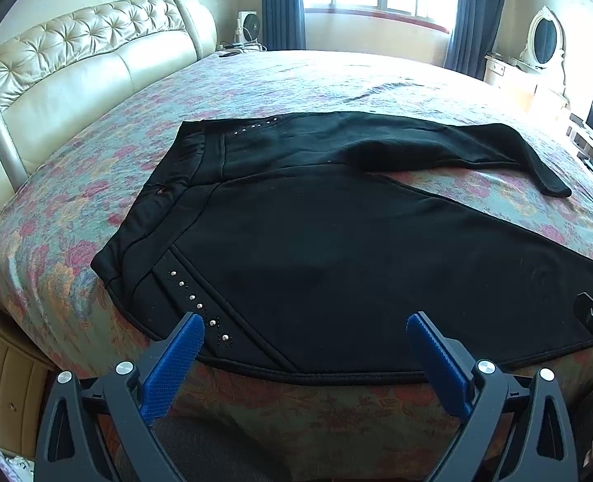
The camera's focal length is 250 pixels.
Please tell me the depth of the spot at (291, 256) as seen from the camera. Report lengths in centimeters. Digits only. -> 21.4
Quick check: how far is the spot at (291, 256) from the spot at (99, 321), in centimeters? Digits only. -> 20.4
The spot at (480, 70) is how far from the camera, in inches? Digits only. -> 74.8
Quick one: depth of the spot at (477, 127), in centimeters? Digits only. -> 41.8
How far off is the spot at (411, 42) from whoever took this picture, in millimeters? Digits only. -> 2130
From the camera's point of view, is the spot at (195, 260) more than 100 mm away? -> yes
